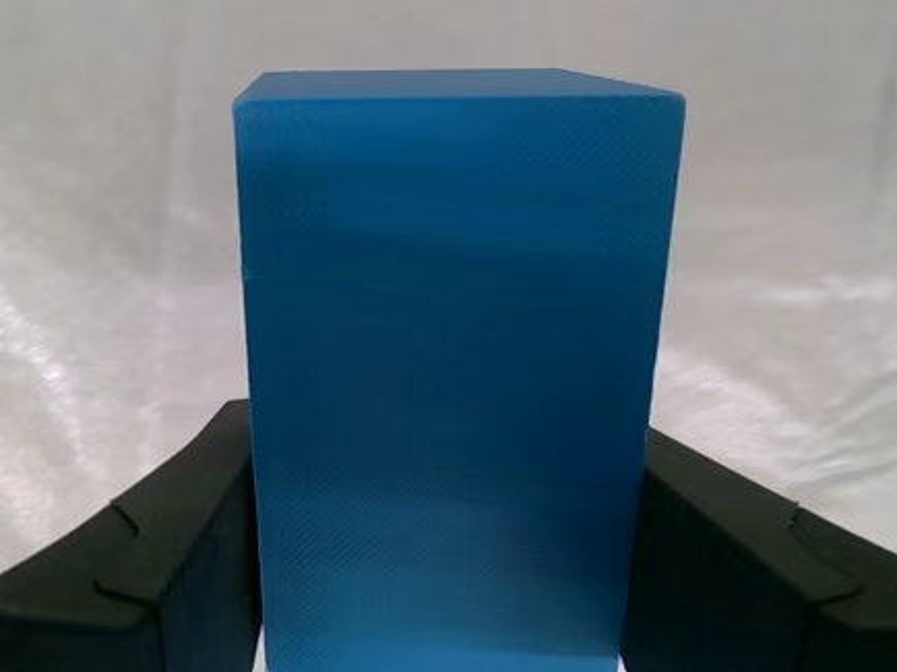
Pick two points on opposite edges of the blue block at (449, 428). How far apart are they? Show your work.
Real size ≈ 3.9 cm
Opposite edges: (252, 431), (645, 426)
Size in the image = √((645 − 252)² + (431 − 426)²) = 393 px
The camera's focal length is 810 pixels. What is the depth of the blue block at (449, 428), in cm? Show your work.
Depth = focal length × real size ÷ size in the image = 810 × 3.9 ÷ 393 = 8.0 cm
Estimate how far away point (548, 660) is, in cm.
9.0
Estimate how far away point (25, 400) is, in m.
0.19
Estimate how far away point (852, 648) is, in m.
0.05
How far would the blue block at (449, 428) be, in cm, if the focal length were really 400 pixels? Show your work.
Depth = focal length × real size ÷ size in the image = 400 × 3.9 ÷ 393 = 4.0 cm
